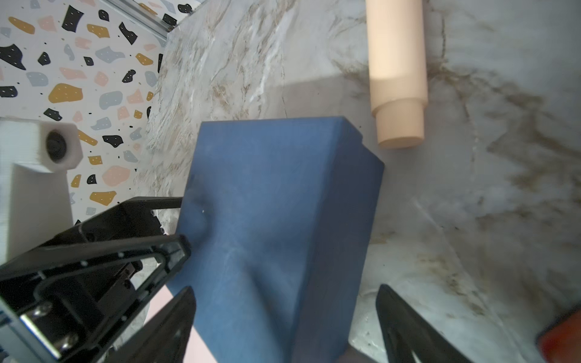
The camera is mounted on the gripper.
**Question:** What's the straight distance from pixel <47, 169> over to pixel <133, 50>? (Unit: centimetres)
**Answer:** about 60.7 centimetres

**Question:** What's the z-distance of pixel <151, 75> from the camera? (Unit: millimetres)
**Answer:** about 602 millimetres

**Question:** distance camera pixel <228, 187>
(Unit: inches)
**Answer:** about 5.1 inches

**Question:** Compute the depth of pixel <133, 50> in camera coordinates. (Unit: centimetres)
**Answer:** about 56.3 centimetres

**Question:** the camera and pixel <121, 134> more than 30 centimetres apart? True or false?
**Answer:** true

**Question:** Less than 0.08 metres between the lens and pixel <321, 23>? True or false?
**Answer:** false

